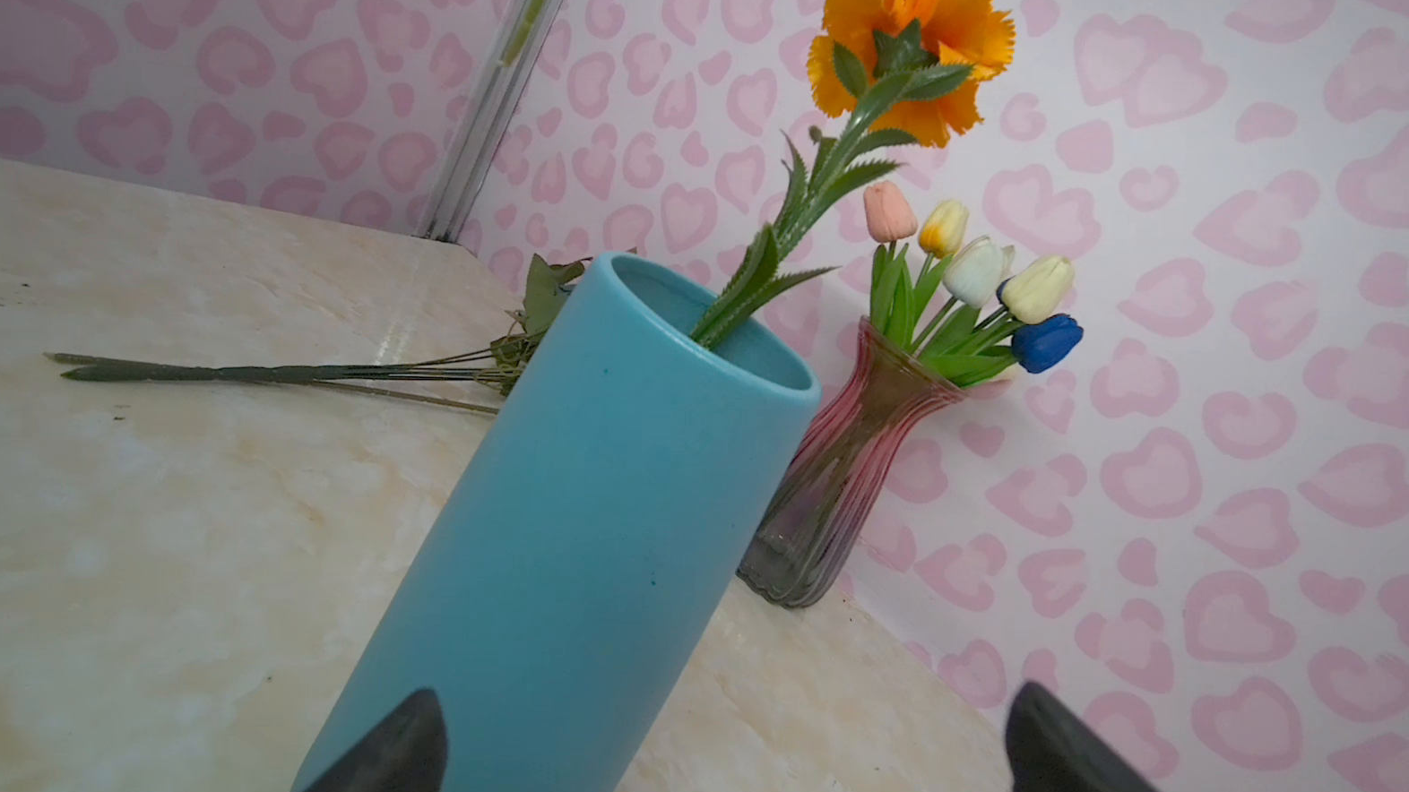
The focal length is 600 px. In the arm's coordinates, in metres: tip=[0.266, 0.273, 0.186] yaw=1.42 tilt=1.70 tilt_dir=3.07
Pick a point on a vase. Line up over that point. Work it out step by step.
Vase: pixel (826, 493)
Spot straight below the gripper: below the image
Offset right in the image: about 0.150 m
Offset up in the image: about 0.357 m
Image right, in the arm's axes = (cos(yaw), sin(yaw)) = (cos(1.42), sin(1.42)) = (0.150, 0.989)
Image up, in the arm's axes = (-sin(yaw), cos(yaw)) = (-0.989, 0.150)
Move = offset right * image right + offset up * image up = 0.150 * (0.150, 0.989) + 0.357 * (-0.989, 0.150) = (-0.331, 0.202) m
Target = tip + move = (0.266, 0.273) + (-0.331, 0.202) = (-0.065, 0.475) m
Length of the move = sqrt((-0.331)^2 + 0.202^2) = 0.388 m
Lined up before moving (within 0.02 m)? 0.388 >= 0.02, so no
